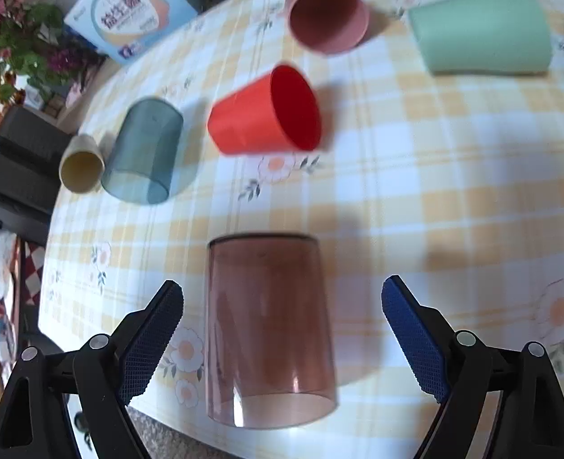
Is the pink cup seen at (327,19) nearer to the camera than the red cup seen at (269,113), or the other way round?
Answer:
Closer: the red cup
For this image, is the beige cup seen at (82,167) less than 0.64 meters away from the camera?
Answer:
Yes.
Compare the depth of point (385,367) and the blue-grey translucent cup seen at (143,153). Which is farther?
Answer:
The blue-grey translucent cup seen at (143,153), it's more distant.
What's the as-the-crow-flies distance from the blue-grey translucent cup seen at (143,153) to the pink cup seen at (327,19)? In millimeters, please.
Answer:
Estimated: 214 millimeters.
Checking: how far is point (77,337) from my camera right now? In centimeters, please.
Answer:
About 28.0 centimeters.
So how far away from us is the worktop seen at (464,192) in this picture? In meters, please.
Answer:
Looks like 0.142 meters.
